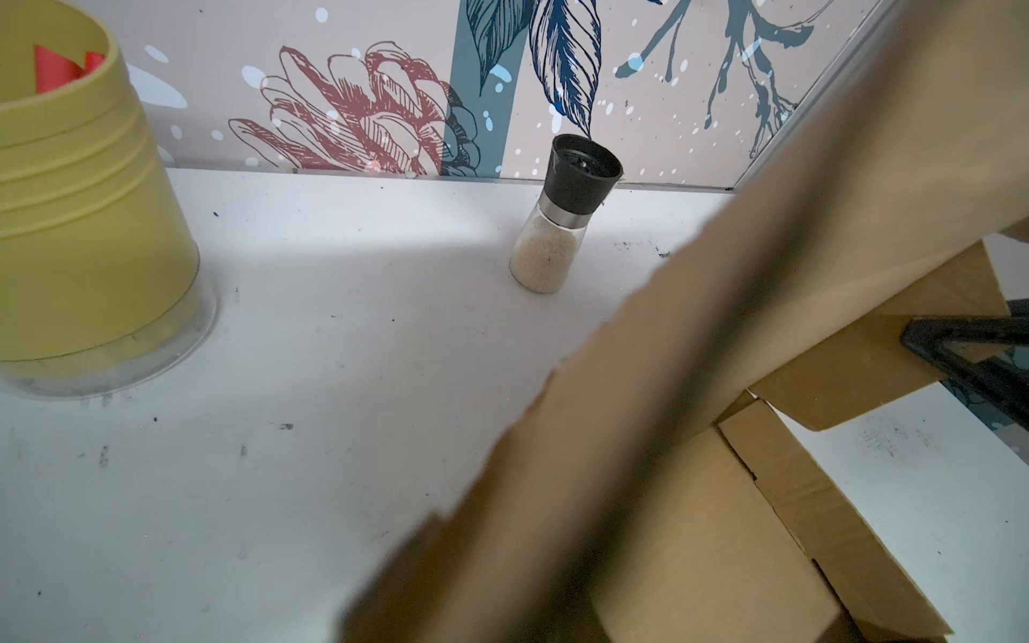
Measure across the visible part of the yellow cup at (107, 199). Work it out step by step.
Actual span ≈ 17.0 cm
Edges: (107, 30), (107, 390)
Span in pixels = 390 - 30 = 360 px
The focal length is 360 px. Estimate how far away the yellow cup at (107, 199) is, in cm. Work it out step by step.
Distance from the camera = focal length · actual span / span in pixels = 360 · 17.0 / 360 = 17.0 cm
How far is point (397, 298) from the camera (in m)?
0.315
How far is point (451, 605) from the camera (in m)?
0.201
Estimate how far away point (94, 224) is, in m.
0.154
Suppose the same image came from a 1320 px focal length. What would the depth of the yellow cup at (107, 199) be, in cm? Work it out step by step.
Distance from the camera = focal length · actual span / span in pixels = 1320 · 17.0 / 360 = 62.3 cm
